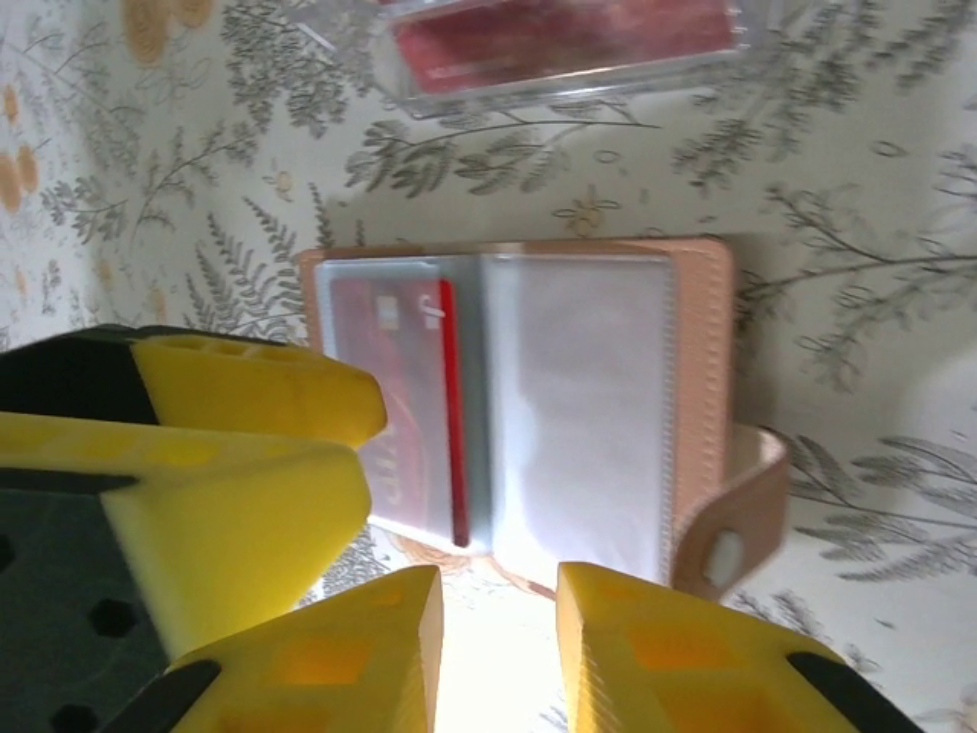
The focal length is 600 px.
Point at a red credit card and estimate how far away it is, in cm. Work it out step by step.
Location: (394, 327)
Endpoints: (391, 280), (407, 526)
Size in the image = √((407 - 391)² + (526 - 280)²) = 247 px
Real size ≈ 8.3 cm
Depth = focal length · real size / size in the image = 600 · 8.3 / 247 = 20.2 cm
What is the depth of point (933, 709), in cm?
13.4
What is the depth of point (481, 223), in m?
0.179
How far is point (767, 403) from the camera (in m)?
0.142
